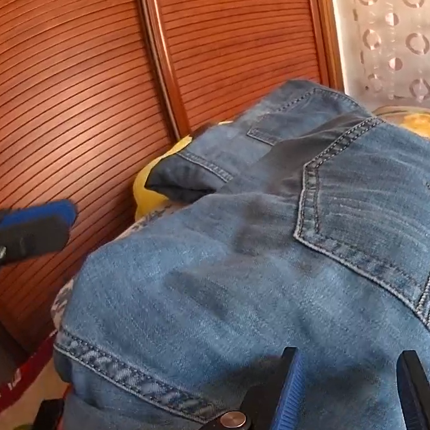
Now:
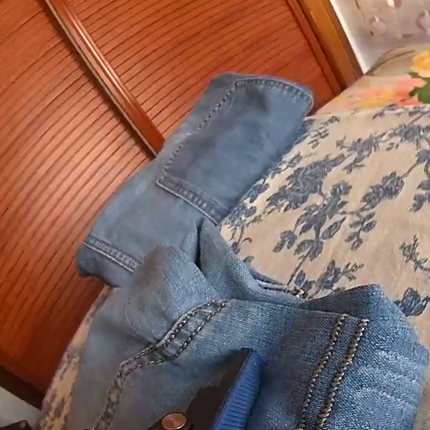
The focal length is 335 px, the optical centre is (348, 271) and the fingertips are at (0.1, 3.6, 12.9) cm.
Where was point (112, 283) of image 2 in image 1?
[194, 191]
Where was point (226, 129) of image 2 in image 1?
[310, 115]
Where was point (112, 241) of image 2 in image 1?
[209, 158]
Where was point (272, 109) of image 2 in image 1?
[343, 113]
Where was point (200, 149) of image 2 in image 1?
[288, 122]
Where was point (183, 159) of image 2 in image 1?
[270, 125]
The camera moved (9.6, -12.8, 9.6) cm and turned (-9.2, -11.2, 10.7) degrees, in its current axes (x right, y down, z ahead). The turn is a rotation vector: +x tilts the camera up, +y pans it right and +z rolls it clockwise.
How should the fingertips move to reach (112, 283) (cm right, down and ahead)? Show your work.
Same point in image 1: (194, 191)
Lens distortion: too large to triangulate
Estimated depth ≈ 23.7 cm
Right of the camera ≈ -20.5 cm
Down from the camera ≈ 1.0 cm
Offset = (right, down, depth) - fingertips = (-20.5, 1.0, 23.7) - (0.1, 3.6, 12.9) = (-20.6, -2.6, 10.8) cm
If I closed now, would that point be between the fingertips? no
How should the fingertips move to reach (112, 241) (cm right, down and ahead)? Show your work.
Same point in image 1: (209, 158)
Lens distortion: too large to triangulate
Estimated depth ≈ 24.2 cm
Right of the camera ≈ -21.0 cm
Down from the camera ≈ -2.6 cm
Offset = (right, down, depth) - fingertips = (-21.0, -2.6, 24.2) - (0.1, 3.6, 12.9) = (-21.1, -6.2, 11.3) cm
If I closed now, would that point be between the fingertips? no
